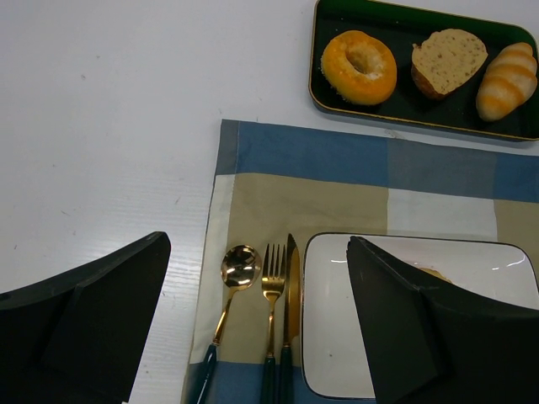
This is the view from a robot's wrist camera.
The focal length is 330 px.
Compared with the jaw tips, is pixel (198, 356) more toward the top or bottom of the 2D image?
Bottom.
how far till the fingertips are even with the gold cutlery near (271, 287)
Approximately 0.070 m.
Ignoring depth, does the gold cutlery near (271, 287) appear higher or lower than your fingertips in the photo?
Lower.
